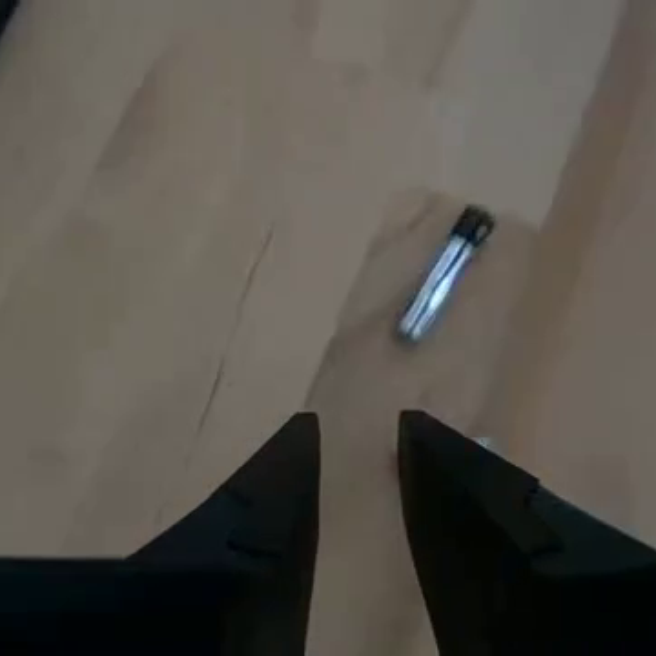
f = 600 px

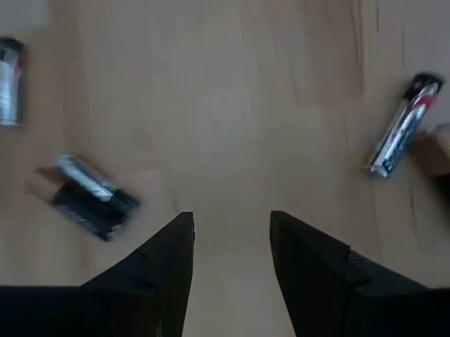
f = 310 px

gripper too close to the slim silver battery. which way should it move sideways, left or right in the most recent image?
left
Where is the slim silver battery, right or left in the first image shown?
right
